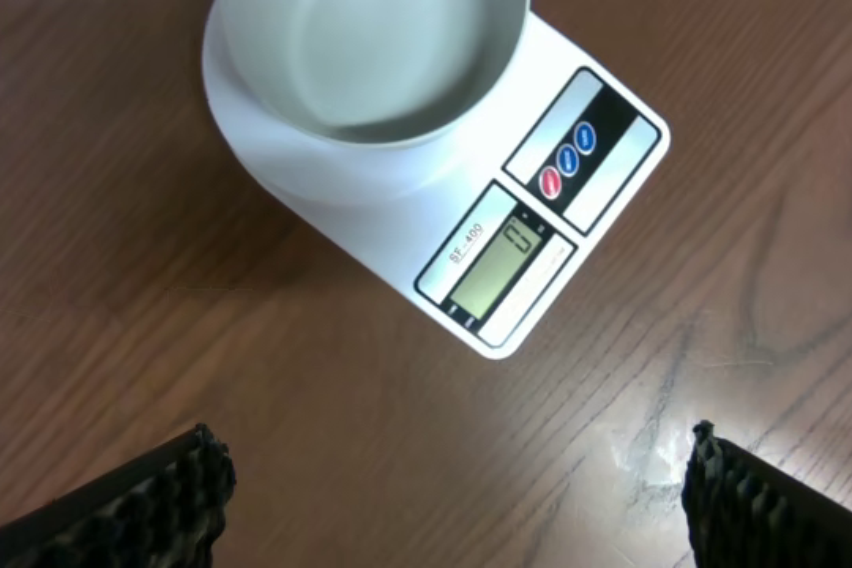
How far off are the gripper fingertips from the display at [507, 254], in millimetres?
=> About 171 mm
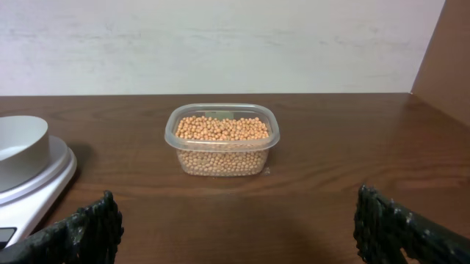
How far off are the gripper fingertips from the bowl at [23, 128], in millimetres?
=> About 370 mm
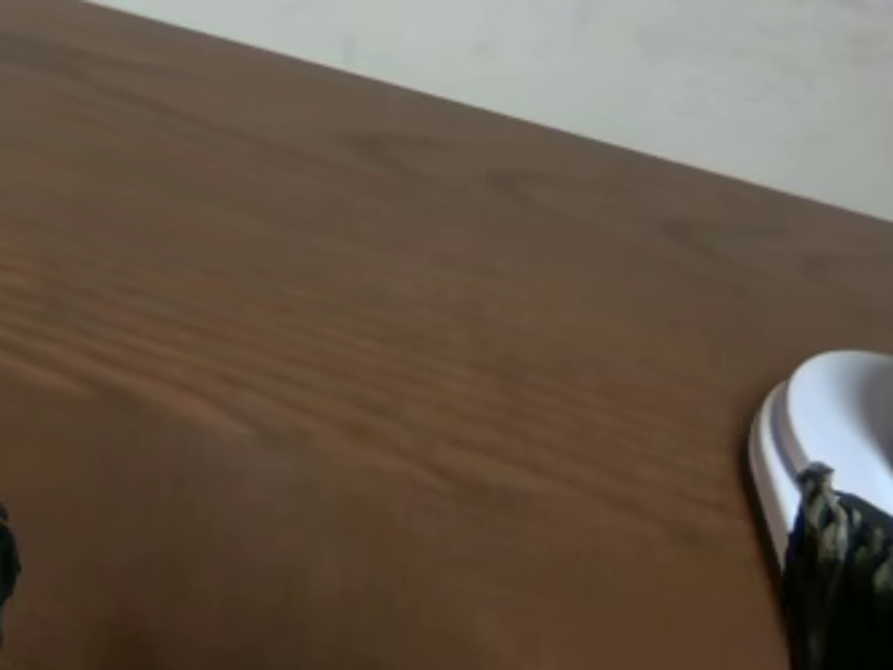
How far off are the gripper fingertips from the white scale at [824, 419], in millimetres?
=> About 295 mm
